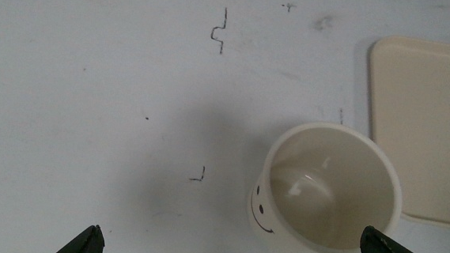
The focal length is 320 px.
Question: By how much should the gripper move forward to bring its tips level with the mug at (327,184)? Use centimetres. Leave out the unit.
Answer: 16.7

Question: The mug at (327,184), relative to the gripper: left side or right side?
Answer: right

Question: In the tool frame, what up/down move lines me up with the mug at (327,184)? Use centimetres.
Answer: down 9.7

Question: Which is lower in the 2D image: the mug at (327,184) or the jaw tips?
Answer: the jaw tips

